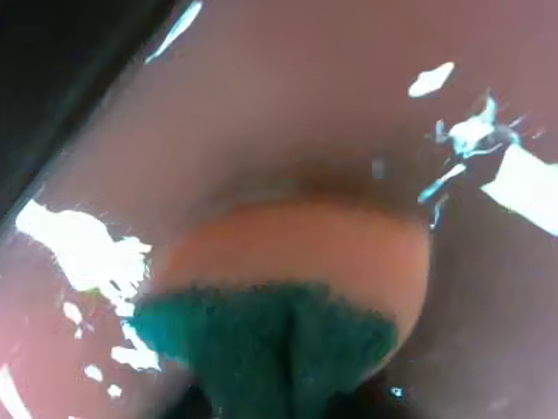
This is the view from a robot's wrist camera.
The sponge located at x=281, y=306: how far above or below the gripper axis, as the wrist camera sees it? Round it. Reply in plain English.
=> Target offset 3 centimeters up.
